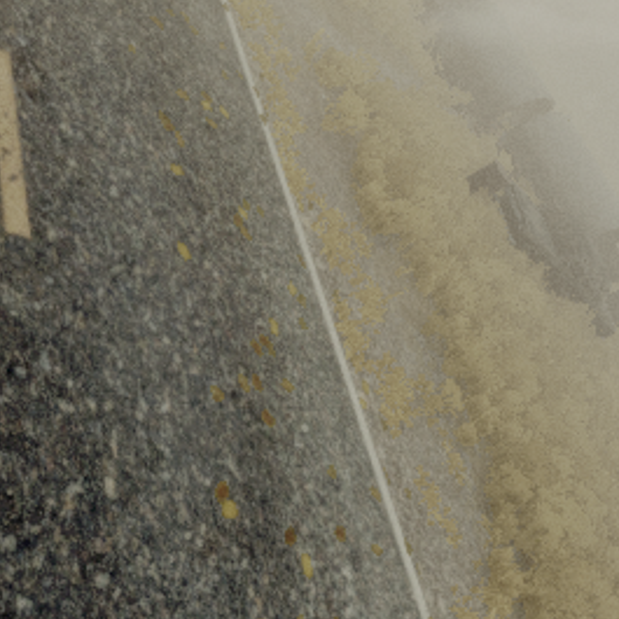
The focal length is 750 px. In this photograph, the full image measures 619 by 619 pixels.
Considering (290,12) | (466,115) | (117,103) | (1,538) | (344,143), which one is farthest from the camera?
(466,115)

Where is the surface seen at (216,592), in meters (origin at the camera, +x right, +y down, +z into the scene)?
(-0.53, 1.56, 4.83)

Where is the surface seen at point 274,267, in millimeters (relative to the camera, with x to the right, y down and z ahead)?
(-320, -437, 7055)

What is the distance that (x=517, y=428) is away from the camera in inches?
410

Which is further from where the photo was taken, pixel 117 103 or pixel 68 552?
pixel 117 103

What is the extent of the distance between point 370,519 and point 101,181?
11.5ft

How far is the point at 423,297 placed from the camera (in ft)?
34.1

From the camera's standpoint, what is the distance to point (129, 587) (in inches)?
171

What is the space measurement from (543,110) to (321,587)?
18.6m

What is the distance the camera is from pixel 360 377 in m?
7.90

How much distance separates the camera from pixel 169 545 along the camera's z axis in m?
4.67

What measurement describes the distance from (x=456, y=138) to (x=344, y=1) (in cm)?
381

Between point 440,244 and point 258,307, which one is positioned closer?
point 258,307

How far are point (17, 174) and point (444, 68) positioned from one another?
16.1 m

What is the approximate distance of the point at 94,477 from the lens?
173 inches

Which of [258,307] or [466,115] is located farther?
[466,115]

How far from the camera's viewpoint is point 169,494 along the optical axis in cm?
482

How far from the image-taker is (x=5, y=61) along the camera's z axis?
507 centimetres

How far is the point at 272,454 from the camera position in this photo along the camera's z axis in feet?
19.2

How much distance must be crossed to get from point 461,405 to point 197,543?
465 cm

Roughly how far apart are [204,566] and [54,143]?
9.45 feet

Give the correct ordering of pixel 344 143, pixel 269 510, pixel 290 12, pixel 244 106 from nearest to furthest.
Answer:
pixel 269 510, pixel 244 106, pixel 344 143, pixel 290 12

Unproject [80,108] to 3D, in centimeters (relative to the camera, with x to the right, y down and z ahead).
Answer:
(-175, -155, 555)
